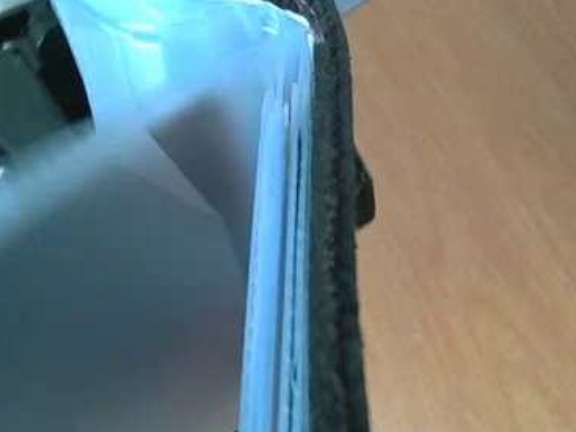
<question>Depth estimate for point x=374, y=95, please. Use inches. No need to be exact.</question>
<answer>roughly 24 inches</answer>
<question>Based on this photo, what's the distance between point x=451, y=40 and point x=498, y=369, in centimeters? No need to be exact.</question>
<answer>roughly 32 centimeters</answer>
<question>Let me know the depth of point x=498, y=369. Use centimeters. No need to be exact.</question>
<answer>roughly 42 centimeters</answer>
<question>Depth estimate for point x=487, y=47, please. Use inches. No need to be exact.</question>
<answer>roughly 22 inches</answer>
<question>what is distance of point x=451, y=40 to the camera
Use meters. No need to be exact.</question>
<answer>roughly 0.59 meters</answer>
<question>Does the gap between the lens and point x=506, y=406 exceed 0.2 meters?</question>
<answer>yes</answer>
